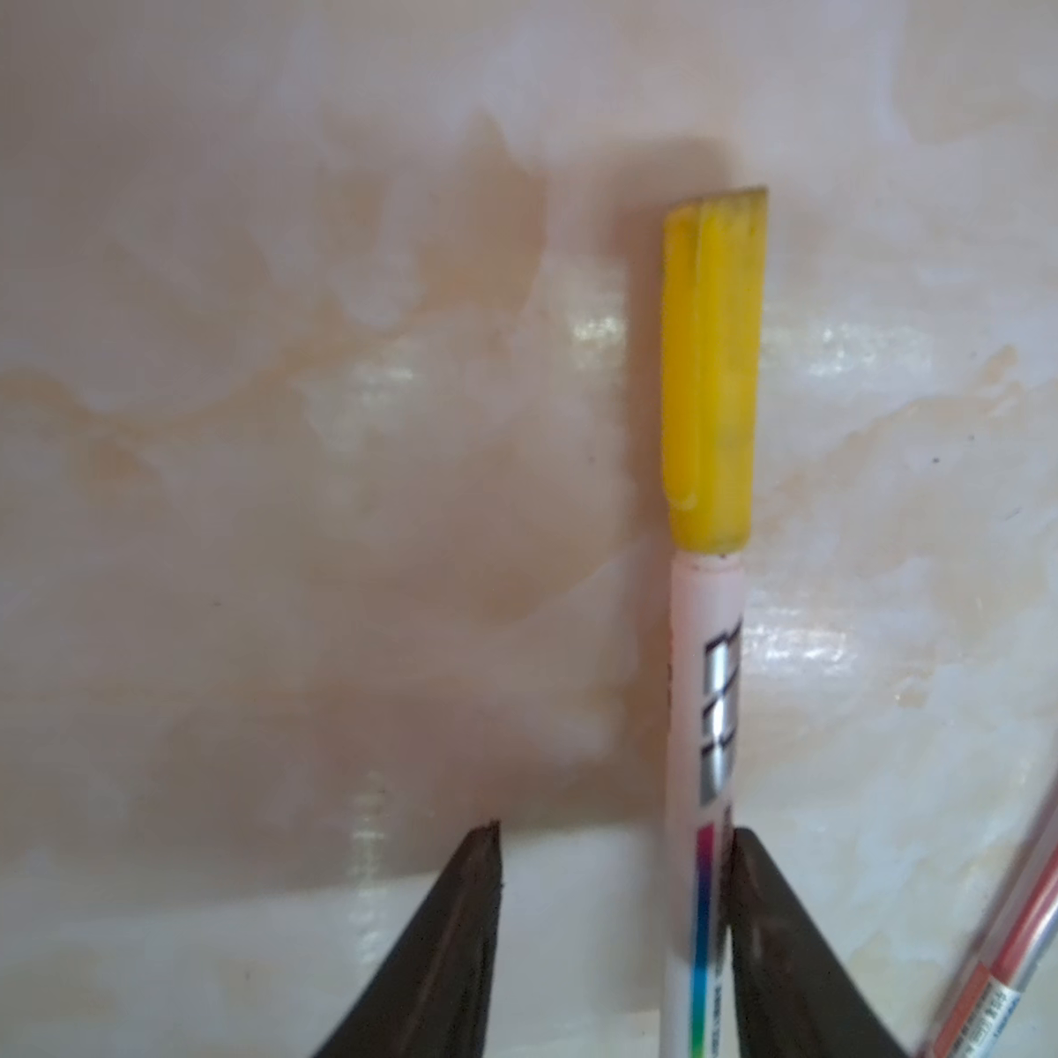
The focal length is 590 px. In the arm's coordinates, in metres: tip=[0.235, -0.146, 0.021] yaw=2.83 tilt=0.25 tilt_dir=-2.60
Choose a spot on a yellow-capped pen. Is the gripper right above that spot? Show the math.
Yellow-capped pen: at (702, 715)
Where the gripper would land: (598, 818)
Gap right in the image ≈ 0.012 m
Gap up in the image ≈ 0.027 m
Image right, in the arm's axes = (cos(yaw), sin(yaw)) = (cos(2.83), sin(2.83)) = (-0.952, 0.307)
Image up, in the arm's axes = (-sin(yaw), cos(yaw)) = (-0.307, -0.952)
Move = gap right * image right + gap up * image up = 0.012 * (-0.952, 0.307) + 0.027 * (-0.307, -0.952) = (-0.020, -0.022) m
Target = tip + move = (0.235, -0.146) + (-0.020, -0.022) = (0.215, -0.168) m
Distance to move = sqrt((-0.020)^2 + (-0.022)^2) = 0.030 m
Lined up (within 0.02 m)? 0.030 >= 0.02, so no
